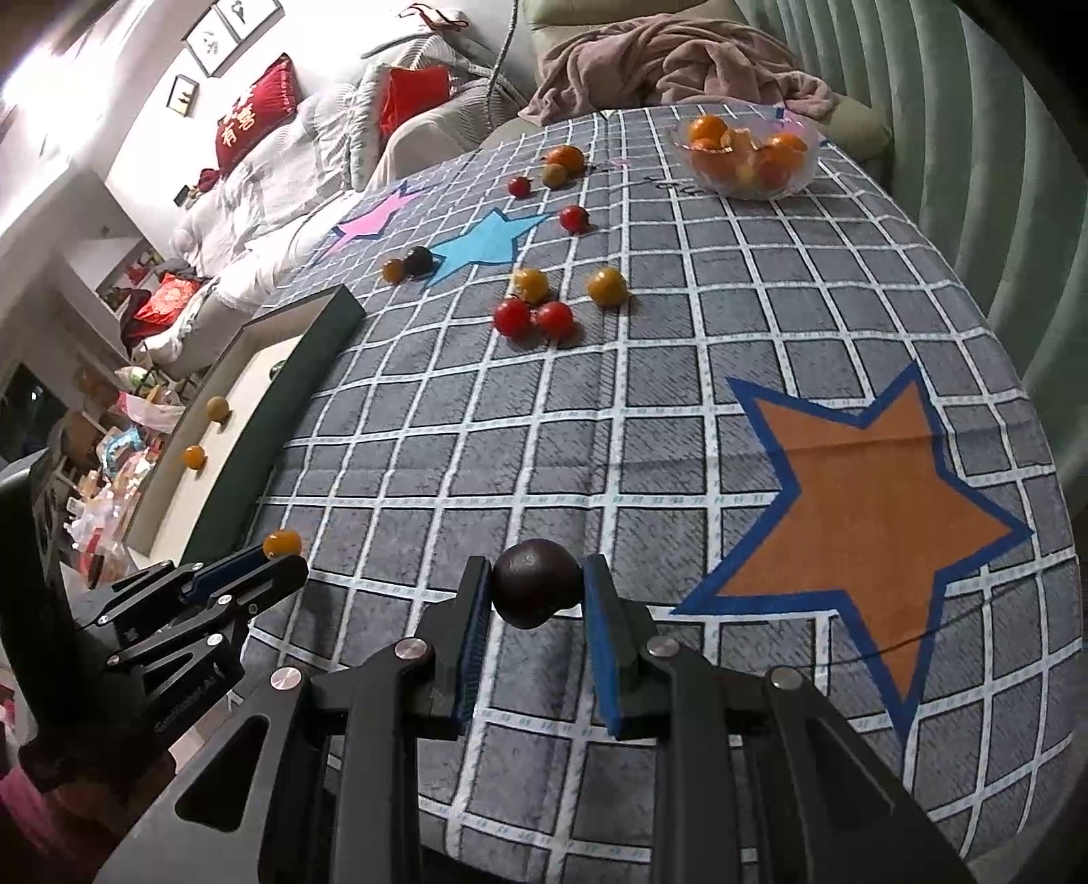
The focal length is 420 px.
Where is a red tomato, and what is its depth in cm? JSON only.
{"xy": [553, 317], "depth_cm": 20.9}
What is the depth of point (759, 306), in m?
0.186
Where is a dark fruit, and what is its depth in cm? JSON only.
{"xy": [534, 578], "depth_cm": 11.2}
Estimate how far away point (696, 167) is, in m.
0.239
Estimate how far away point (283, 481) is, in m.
0.246
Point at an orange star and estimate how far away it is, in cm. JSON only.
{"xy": [870, 526], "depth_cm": 11.6}
